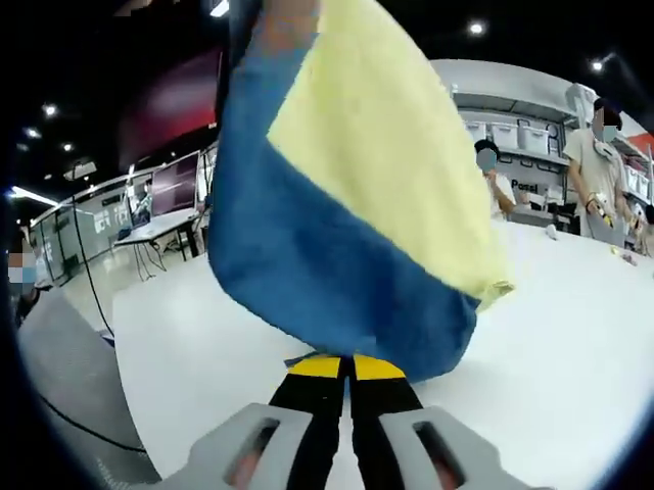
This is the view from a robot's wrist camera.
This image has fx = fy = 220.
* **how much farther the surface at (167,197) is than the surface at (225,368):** 45.4 cm.
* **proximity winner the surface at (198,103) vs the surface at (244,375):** The surface at (244,375).
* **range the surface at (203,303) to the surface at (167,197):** 65.3 cm.
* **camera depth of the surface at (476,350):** 20.7 cm.
